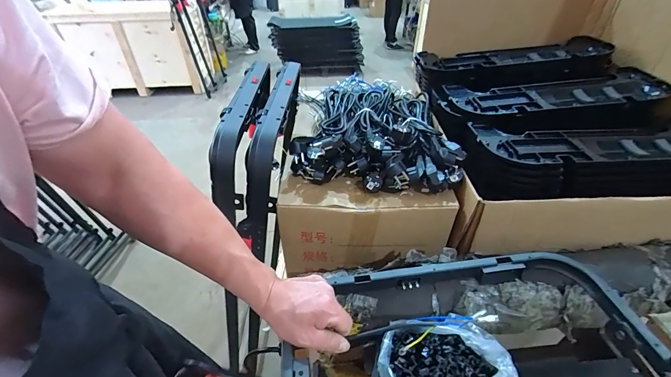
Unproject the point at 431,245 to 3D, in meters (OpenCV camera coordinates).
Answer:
(0.189, 0.113, 0.629)

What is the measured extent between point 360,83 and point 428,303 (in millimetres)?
687

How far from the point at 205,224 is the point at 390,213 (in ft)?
1.079

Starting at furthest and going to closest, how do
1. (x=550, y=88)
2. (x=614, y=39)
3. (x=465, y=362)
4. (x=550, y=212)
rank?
1. (x=614, y=39)
2. (x=550, y=88)
3. (x=550, y=212)
4. (x=465, y=362)

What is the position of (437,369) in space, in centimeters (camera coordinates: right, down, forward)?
(14.3, 25.5, 44.8)

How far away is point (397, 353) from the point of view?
1.565 ft

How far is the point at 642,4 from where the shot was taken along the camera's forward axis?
30.75 inches

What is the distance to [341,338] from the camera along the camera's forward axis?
43.3 cm

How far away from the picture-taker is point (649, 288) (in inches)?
20.78

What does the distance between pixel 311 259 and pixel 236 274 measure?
27.6 centimetres

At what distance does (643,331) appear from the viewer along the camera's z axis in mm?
432

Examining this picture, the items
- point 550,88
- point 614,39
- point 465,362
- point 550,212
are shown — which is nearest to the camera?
point 465,362

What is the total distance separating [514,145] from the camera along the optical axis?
63.6cm

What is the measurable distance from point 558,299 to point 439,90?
52.4cm

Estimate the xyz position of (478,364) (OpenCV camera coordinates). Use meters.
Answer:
(0.206, 0.253, 0.460)

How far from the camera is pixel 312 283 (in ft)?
1.451

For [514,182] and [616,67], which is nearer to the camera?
[514,182]

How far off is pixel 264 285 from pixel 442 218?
347 mm

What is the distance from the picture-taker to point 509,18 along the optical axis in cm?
101.7

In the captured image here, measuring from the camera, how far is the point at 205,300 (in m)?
1.470

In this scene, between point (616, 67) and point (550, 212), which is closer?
point (550, 212)

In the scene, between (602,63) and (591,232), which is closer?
(591,232)

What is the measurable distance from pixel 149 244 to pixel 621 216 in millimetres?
749
